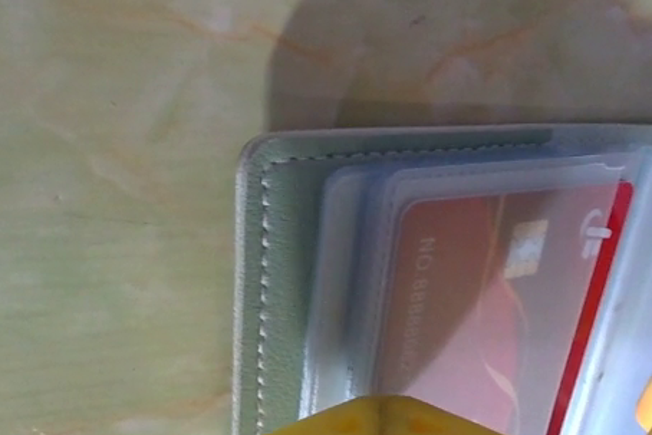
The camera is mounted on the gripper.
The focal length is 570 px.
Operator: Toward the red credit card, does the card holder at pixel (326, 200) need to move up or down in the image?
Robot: down
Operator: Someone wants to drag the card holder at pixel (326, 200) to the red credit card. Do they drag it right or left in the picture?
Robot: right
